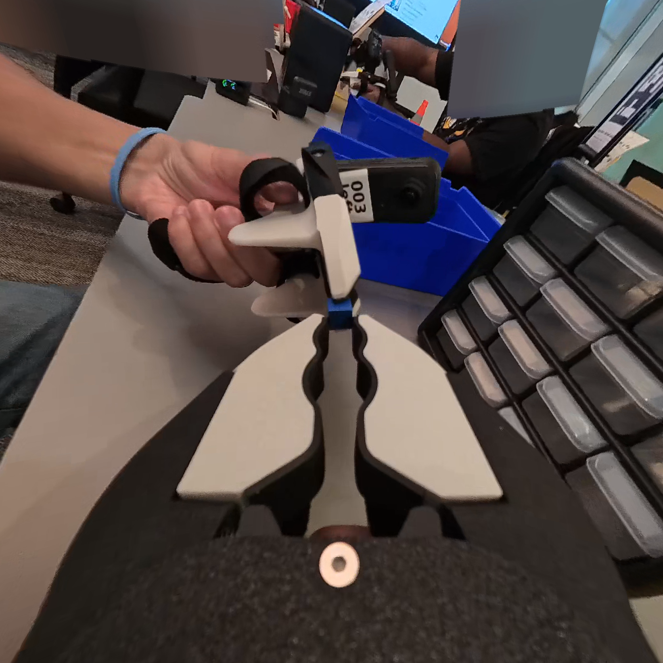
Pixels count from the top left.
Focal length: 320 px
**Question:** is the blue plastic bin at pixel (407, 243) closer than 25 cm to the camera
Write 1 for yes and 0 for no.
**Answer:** 0

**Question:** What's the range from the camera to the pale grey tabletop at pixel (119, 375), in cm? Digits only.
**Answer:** 22.2

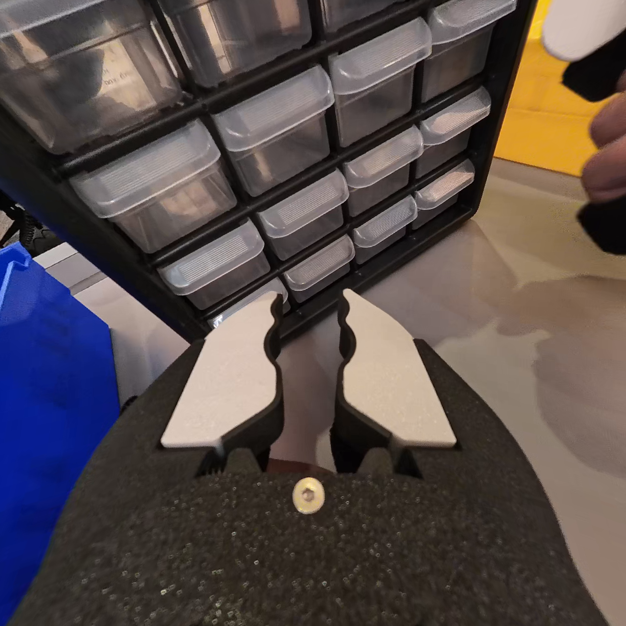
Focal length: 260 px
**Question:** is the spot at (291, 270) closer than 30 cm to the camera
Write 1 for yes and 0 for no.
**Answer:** 1

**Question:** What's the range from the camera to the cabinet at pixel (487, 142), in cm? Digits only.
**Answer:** 19.3

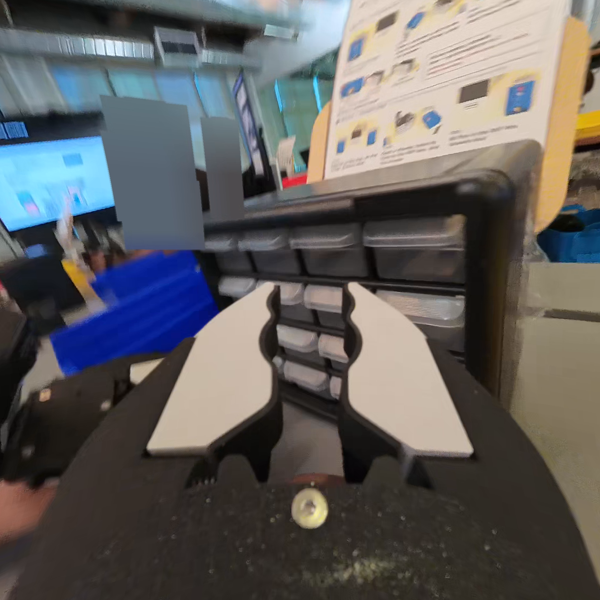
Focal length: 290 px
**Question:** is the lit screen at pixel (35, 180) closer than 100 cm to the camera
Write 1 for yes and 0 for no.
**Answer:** 0

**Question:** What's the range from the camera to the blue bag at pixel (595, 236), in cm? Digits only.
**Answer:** 140.8

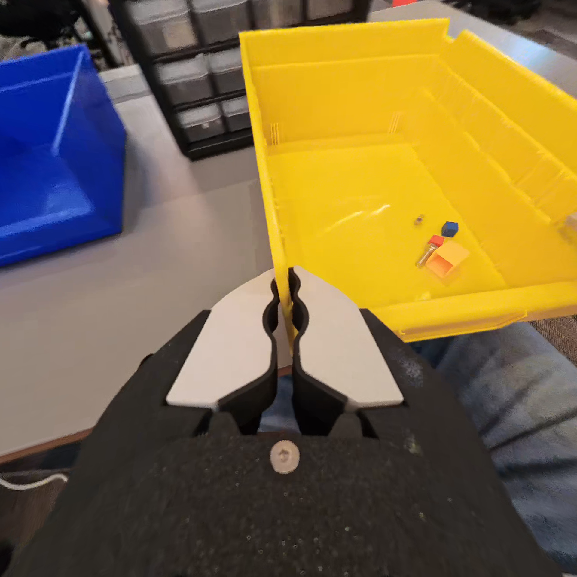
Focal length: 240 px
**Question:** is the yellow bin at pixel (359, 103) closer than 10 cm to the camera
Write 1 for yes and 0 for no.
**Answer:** 0

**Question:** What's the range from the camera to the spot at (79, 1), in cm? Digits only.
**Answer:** 164.0

